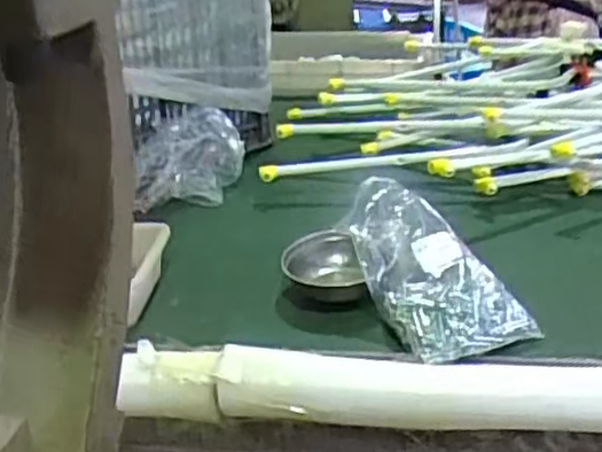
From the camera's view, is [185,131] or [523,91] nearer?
[185,131]

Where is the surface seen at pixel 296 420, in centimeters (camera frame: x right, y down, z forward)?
(-0.5, 21.9, 86.9)

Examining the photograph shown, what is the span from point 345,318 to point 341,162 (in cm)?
42.3

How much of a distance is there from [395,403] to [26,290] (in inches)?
25.23

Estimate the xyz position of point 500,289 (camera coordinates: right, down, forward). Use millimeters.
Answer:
(248, 79, 951)

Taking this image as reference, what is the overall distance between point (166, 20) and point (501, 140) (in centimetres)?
60.7

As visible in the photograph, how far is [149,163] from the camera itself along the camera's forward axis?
1295 millimetres

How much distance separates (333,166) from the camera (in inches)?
53.46

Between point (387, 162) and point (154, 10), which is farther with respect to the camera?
point (387, 162)

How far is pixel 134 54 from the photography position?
47.73 inches

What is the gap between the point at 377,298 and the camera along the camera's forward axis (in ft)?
3.14

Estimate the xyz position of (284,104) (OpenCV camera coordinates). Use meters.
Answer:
(-0.040, -0.300, 1.915)

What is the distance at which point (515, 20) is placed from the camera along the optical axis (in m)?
2.44

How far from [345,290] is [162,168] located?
46.8 centimetres

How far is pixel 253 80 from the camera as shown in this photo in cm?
141.8

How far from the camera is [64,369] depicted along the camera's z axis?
23.4 cm

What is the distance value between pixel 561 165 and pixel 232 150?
57.8 centimetres

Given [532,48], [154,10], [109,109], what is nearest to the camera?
[109,109]

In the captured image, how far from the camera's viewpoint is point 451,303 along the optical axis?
921 mm

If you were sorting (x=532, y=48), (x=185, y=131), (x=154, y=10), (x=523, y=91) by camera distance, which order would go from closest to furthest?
(x=154, y=10), (x=185, y=131), (x=523, y=91), (x=532, y=48)

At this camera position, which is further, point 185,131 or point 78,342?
point 185,131

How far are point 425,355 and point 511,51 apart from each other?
1156mm

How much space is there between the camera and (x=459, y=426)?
0.84 meters
